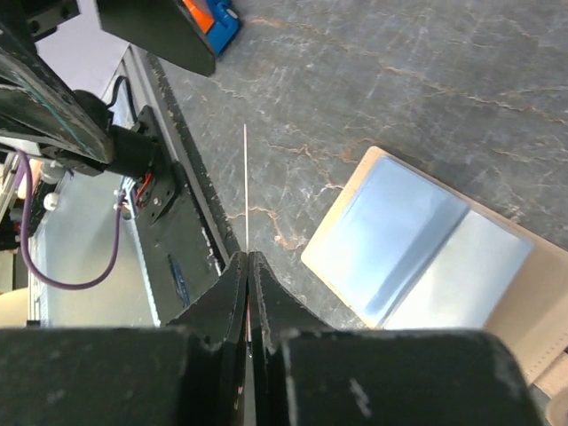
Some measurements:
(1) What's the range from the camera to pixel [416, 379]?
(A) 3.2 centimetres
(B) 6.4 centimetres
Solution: A
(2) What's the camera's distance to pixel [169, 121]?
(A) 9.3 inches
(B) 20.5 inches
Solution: B
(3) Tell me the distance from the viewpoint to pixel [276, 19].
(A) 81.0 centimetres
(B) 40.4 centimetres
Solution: B
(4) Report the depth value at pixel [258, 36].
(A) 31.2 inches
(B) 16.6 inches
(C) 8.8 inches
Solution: B
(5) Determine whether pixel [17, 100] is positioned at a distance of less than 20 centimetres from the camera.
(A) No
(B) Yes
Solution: B
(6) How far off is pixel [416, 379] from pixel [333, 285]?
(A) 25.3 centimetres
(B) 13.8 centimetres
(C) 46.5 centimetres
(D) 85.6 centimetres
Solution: A
